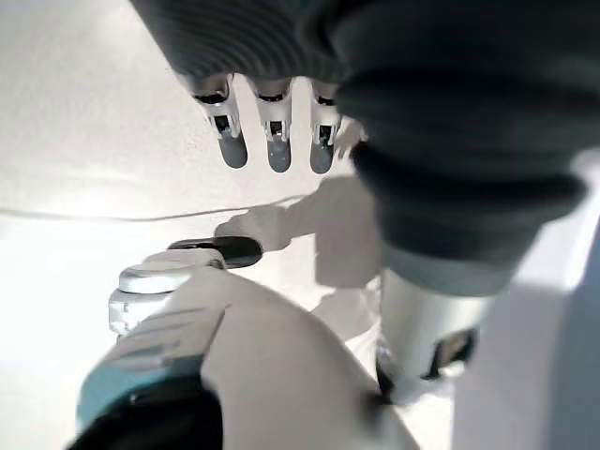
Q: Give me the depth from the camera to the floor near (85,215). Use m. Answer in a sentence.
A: The floor near (85,215) lies at roughly 0.591 metres from the camera.
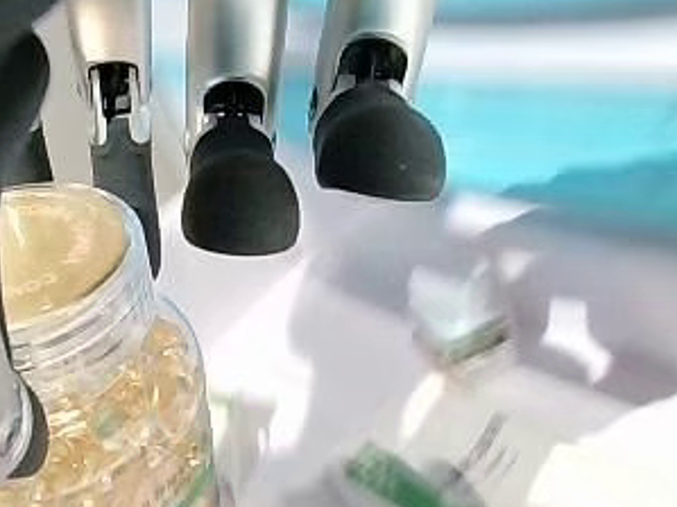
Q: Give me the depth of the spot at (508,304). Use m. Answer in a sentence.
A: The spot at (508,304) lies at roughly 0.394 metres from the camera.
